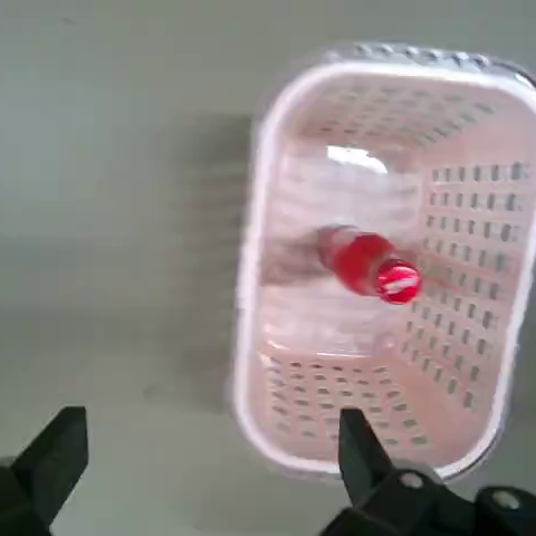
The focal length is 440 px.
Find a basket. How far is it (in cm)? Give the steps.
Pixel: (250, 325)
Opposite edges: (241, 247), (531, 278)
Size in the image = sqrt((531 - 241)**2 + (278 - 247)**2) = 292 px
Physical size ~ 20.0 cm
Distance = focal length * physical size / size in the image = 440 * 20.0 / 292 = 30.1 cm
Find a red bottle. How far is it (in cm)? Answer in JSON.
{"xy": [367, 262], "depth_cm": 30.4}
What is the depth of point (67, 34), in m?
0.427
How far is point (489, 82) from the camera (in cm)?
26.3
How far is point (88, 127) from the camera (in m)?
0.444
